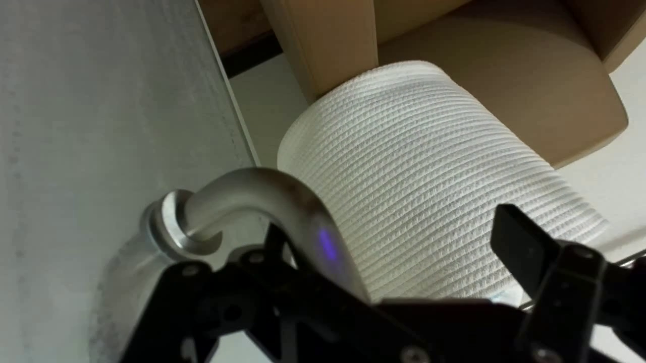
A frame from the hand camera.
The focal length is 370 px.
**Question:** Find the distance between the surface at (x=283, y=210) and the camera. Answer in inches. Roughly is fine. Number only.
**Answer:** 5

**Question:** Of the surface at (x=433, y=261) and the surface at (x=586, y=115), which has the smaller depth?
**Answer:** surface at (x=433, y=261)

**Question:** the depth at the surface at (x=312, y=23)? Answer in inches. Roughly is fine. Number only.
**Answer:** 16

